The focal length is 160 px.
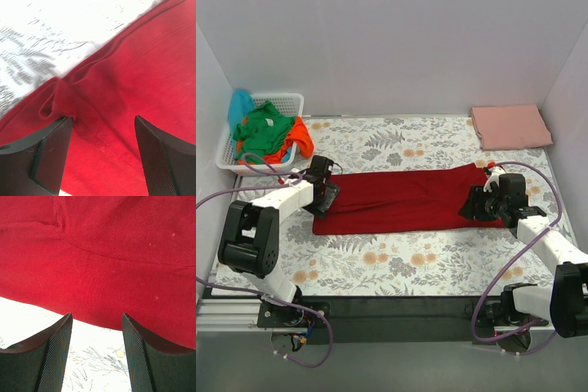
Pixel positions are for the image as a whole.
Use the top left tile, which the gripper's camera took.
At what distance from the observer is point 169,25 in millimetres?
143

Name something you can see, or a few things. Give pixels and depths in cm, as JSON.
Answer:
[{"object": "red cloth", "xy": [155, 77], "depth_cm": 16.3}]

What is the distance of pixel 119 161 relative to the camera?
0.203 meters

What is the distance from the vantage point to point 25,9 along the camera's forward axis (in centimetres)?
11.4

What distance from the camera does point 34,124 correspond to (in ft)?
0.495

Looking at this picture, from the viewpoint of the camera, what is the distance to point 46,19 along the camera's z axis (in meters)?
0.119

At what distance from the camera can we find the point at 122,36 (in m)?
0.138

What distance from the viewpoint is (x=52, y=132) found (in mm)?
101

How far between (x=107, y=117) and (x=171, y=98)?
0.259 ft

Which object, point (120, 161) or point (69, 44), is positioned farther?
point (120, 161)

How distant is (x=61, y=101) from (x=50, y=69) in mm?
28

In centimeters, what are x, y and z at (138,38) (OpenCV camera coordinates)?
(3.6, -5.3, 14.1)

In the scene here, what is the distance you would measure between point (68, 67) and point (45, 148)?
0.247ft

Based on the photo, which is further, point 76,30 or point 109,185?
point 109,185

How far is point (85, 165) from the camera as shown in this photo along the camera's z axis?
0.193m

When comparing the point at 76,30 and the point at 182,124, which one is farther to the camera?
the point at 182,124

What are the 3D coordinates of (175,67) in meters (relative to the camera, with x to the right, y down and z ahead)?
(0.080, -0.032, 0.163)

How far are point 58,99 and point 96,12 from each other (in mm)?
78
